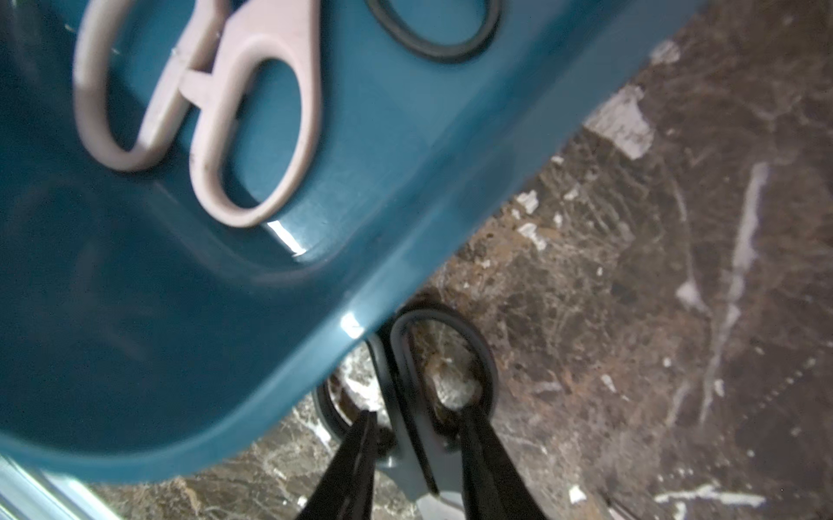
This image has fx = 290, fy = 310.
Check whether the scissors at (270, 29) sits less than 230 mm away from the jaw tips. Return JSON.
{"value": true}
